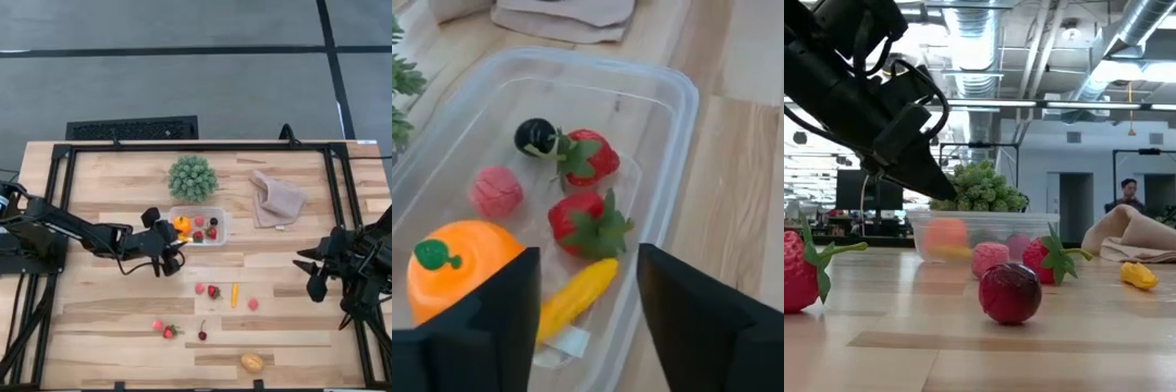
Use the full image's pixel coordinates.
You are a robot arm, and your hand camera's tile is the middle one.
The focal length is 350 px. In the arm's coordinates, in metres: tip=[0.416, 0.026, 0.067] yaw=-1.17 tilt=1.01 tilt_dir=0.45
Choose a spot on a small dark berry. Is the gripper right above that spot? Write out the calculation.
Small dark berry: pixel (534, 135)
Spot straight below the gripper: (587, 332)
Offset right in the image ≈ -0.026 m
Offset up in the image ≈ 0.109 m
Image right, in the arm's axes = (cos(yaw), sin(yaw)) = (cos(-1.17), sin(-1.17)) = (0.390, -0.921)
Image up, in the arm's axes = (-sin(yaw), cos(yaw)) = (0.921, 0.390)
Move = offset right · image right + offset up · image up = -0.026 · (0.390, -0.921) + 0.109 · (0.921, 0.390) = (0.090, 0.066) m
New position = tip + move = (0.416, 0.026) + (0.090, 0.066) = (0.506, 0.092) m
Length of the move = √(0.090² + 0.066²) = 0.112 m
Lined up (within 0.02 m)? 0.112 ≥ 0.02, so no
